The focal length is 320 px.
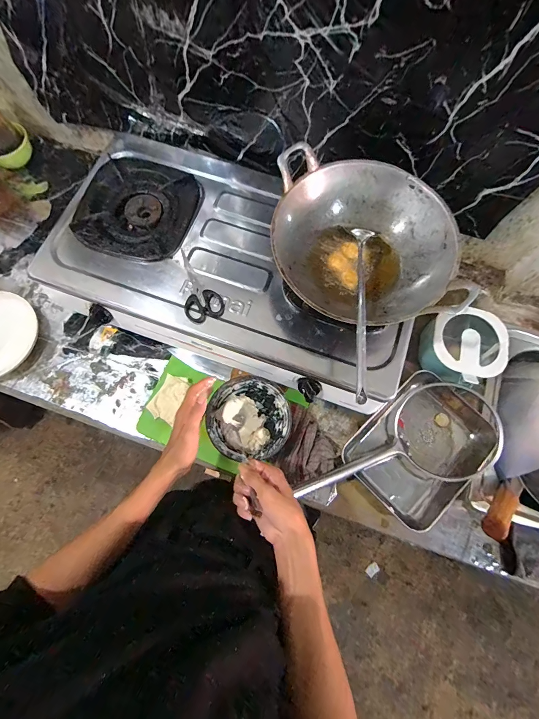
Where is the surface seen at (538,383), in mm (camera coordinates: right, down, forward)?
(501, 44, 603)

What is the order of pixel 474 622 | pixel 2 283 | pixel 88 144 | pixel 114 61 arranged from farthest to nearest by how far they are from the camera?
pixel 474 622 → pixel 88 144 → pixel 2 283 → pixel 114 61

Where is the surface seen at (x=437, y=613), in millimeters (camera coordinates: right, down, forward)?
(611, 920, 1174)

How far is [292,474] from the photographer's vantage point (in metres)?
0.571

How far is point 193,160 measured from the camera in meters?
0.728

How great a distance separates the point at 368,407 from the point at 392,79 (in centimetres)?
52.4

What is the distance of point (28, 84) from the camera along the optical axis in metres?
0.681

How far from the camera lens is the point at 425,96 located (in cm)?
47.6

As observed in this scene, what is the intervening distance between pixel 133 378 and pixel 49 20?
2.099 ft

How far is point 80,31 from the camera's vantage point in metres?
0.558

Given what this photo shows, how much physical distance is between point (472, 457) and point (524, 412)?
129mm

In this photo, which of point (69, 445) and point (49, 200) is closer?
point (49, 200)

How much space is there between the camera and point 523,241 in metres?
0.638

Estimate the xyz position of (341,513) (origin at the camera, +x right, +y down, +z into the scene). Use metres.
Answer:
(0.133, 0.283, 0.593)

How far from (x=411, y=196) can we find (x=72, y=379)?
72.1 centimetres

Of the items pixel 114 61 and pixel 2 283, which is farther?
pixel 2 283

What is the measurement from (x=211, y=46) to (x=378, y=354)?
564 millimetres

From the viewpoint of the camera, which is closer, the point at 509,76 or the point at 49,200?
the point at 509,76

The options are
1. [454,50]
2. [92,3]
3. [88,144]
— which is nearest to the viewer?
[454,50]

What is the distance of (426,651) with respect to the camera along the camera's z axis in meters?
1.143

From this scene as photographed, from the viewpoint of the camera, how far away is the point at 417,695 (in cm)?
107.7

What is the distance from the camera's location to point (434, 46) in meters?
0.421

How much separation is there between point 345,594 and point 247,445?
0.995 metres
